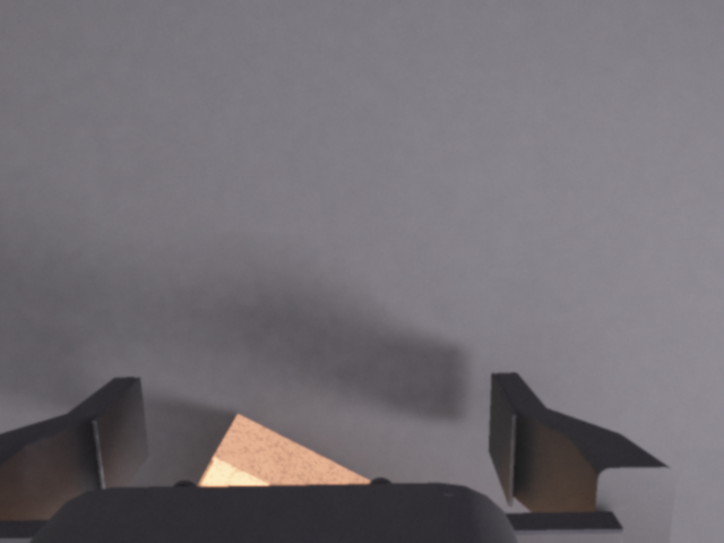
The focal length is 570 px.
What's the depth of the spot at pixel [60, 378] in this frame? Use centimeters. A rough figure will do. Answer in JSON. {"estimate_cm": 18}
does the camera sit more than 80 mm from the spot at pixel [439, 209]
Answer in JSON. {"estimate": true}
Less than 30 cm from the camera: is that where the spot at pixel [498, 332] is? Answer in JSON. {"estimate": true}
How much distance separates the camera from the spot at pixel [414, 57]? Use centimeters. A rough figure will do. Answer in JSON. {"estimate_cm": 15}
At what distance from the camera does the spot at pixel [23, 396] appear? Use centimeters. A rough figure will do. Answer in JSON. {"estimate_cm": 18}
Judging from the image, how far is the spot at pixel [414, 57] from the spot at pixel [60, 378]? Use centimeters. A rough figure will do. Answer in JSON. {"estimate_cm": 14}
